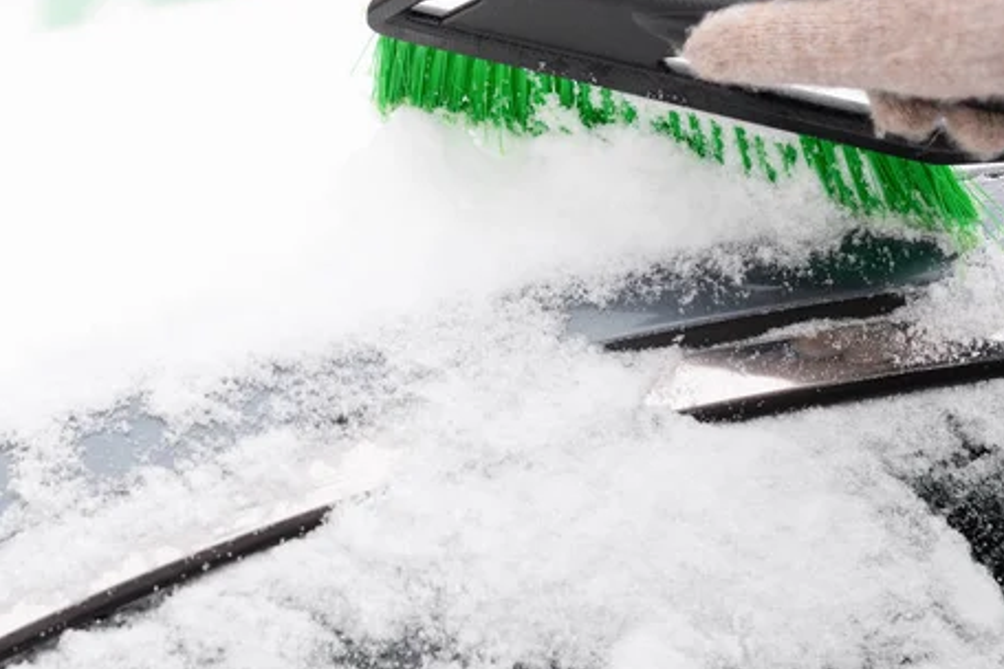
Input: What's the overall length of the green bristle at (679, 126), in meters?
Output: 0.269 meters.
